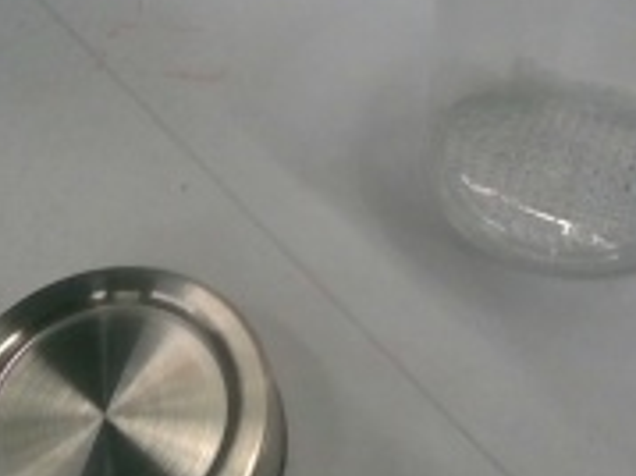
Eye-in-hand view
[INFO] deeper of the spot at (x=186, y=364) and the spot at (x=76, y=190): spot at (x=76, y=190)
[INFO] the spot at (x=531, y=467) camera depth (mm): 166
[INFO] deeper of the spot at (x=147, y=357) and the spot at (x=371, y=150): spot at (x=371, y=150)
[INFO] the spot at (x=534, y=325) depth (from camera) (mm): 187
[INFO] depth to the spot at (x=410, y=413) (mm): 175
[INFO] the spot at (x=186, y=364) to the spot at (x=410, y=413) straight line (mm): 52
